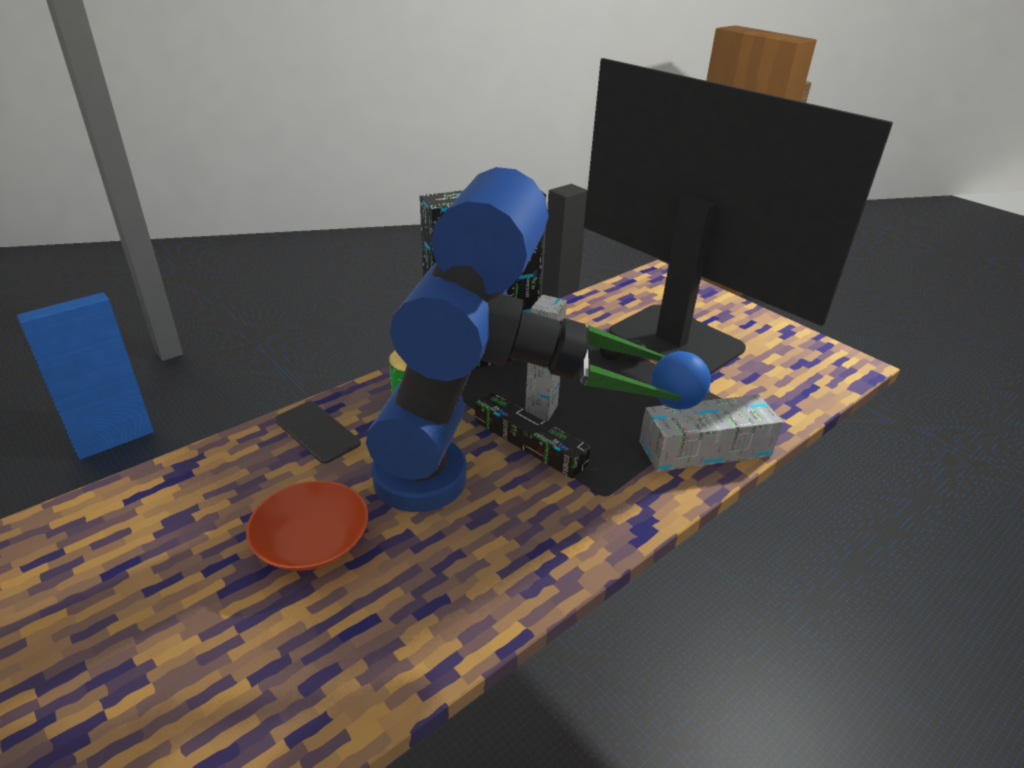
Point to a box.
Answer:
[532, 434]

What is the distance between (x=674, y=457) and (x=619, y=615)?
94.8 cm

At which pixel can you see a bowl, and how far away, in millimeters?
(307, 525), 912 millimeters

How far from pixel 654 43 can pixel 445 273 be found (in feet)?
11.186

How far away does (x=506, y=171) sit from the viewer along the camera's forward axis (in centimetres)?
75.5

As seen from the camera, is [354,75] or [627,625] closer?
[627,625]

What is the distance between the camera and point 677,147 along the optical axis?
45.85 inches

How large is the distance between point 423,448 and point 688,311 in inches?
23.83

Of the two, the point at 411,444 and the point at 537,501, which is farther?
the point at 537,501

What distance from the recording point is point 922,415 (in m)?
2.583

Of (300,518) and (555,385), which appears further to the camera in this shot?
(555,385)

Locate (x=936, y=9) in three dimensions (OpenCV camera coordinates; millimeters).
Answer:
(2340, -2064, 3836)

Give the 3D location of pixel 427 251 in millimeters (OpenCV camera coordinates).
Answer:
(-133, -208, 1095)

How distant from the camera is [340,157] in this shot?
11.739 ft

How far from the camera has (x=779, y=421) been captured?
1.023 meters

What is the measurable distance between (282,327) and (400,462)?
2214 mm

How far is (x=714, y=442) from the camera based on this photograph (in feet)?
3.327

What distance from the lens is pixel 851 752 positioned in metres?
1.546

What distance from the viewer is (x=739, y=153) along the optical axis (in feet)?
3.571
